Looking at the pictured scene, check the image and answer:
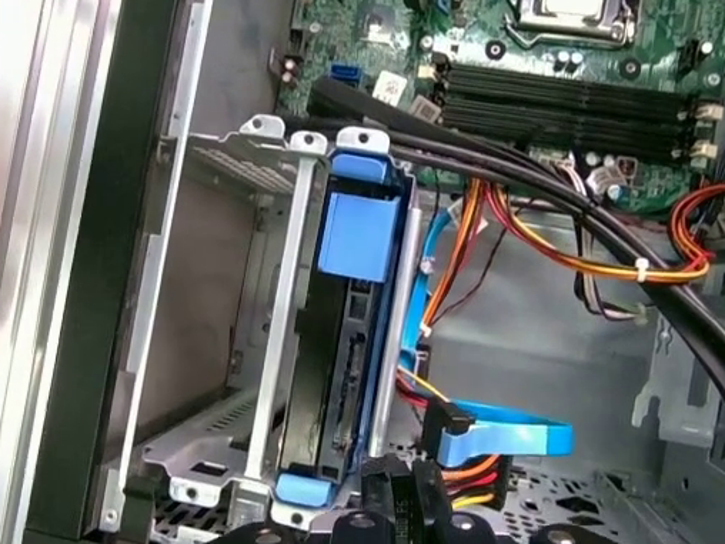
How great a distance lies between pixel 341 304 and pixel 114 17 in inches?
11.75

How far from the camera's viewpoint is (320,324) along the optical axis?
0.187 m

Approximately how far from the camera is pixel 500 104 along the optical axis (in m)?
0.314

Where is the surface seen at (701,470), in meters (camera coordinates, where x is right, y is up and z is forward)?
(0.162, -0.095, 0.268)

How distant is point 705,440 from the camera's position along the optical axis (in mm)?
261

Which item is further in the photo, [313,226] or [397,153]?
[397,153]

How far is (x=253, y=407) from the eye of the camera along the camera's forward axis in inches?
11.08

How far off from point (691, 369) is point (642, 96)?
147 millimetres

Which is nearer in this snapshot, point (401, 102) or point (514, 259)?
point (401, 102)

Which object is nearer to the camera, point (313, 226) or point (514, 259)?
point (313, 226)

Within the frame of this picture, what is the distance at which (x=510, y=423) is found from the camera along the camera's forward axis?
0.542 feet

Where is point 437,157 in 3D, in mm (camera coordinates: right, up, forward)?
(33, 51, 250)

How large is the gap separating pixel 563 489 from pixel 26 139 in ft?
1.292

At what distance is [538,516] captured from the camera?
25.4 cm

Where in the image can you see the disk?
(344, 337)

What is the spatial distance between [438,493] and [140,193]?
0.405 ft

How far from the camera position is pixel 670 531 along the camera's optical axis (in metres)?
0.267

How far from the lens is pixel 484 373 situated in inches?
13.05
